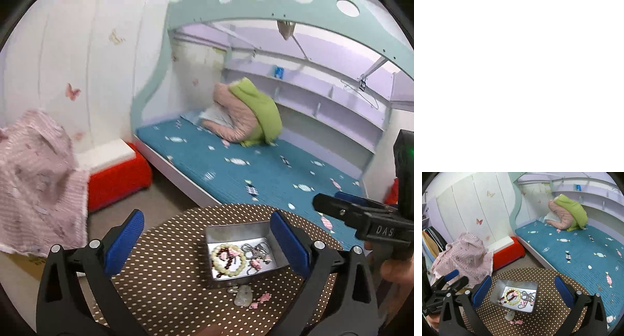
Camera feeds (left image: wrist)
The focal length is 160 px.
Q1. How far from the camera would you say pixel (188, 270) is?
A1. I'd estimate 0.231 meters.

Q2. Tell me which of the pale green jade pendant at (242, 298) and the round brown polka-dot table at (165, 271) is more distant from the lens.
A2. The round brown polka-dot table is further.

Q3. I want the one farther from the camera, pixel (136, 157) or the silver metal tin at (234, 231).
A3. Farther: pixel (136, 157)

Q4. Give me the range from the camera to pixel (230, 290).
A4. Approximately 0.200 meters.

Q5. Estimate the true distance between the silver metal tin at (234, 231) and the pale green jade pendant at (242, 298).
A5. My estimate is 0.125 meters.

